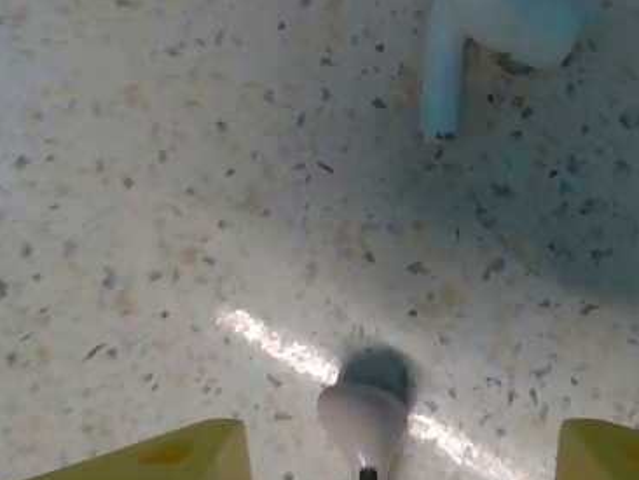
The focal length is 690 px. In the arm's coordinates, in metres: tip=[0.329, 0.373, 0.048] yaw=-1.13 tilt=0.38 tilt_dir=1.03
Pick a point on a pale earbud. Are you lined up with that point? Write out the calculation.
Pale earbud: at (362, 433)
Spot straight below the gripper: (440, 362)
Error right in the picture ≈ -0.011 m
Error up in the picture ≈ -0.010 m
Picture right, in the arm's axes = (cos(yaw), sin(yaw)) = (cos(-1.13), sin(-1.13)) = (0.427, -0.904)
Picture up, in the arm's axes = (-sin(yaw), cos(yaw)) = (0.904, 0.427)
Move = error right · picture right + error up · picture up = -0.011 · (0.427, -0.904) + (-0.010) · (0.904, 0.427) = (-0.014, 0.006) m
Target = tip + move = (0.329, 0.373) + (-0.014, 0.006) = (0.315, 0.379) m
Length of the move = √((-0.014)² + 0.006²) = 0.015 m
Lined up (within 0.02 m)? 0.015 < 0.02, so yes
